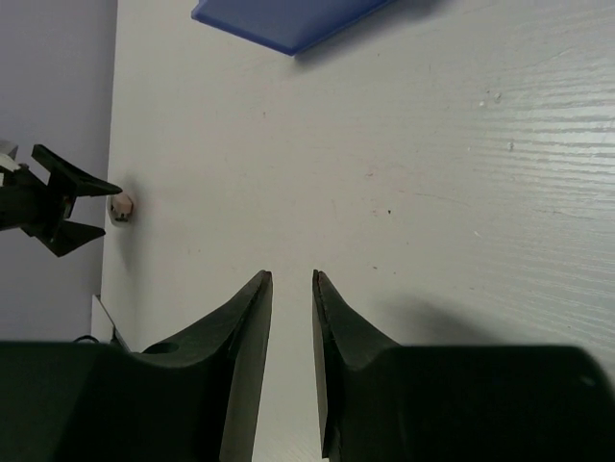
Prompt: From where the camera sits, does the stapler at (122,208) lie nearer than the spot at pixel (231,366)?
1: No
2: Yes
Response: 1

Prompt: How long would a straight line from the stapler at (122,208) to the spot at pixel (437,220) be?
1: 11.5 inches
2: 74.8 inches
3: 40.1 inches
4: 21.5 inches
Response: 4

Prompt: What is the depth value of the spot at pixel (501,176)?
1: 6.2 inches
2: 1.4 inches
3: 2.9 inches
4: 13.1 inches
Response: 1

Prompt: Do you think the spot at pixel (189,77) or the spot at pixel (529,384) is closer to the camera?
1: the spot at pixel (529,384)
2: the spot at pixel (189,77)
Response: 1

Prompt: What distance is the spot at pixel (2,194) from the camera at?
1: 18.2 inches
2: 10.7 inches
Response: 1

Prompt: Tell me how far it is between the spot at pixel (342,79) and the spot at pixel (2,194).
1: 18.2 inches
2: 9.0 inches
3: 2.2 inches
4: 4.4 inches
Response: 1

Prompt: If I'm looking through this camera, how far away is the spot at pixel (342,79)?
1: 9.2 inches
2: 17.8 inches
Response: 1

